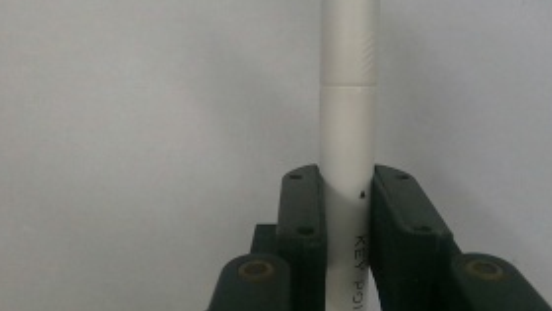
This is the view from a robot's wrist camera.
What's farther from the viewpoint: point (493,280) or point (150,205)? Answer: point (150,205)
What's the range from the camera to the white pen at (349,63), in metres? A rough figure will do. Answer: 0.07
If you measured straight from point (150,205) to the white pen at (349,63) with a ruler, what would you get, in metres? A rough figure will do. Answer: 0.10
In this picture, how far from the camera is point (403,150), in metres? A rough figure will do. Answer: 0.15
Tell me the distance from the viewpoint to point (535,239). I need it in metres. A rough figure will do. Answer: 0.15
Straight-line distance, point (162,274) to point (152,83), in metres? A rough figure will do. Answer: 0.07
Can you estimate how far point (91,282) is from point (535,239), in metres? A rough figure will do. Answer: 0.16
